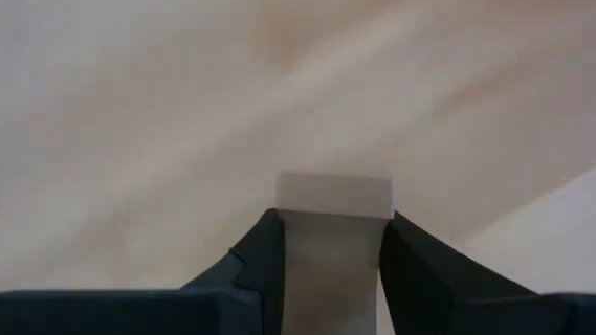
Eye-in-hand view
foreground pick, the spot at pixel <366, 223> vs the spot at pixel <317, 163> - the spot at pixel <366, 223>
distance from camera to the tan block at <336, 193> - 9.7 centimetres
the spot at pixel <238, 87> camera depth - 16.0 centimetres
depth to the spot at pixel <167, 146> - 15.5 centimetres
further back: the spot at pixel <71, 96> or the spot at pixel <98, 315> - the spot at pixel <71, 96>
